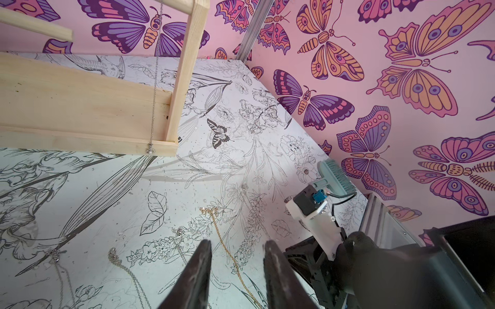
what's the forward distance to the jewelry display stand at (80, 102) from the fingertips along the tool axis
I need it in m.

0.267

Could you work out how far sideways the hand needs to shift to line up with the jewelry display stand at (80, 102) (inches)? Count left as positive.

11.7

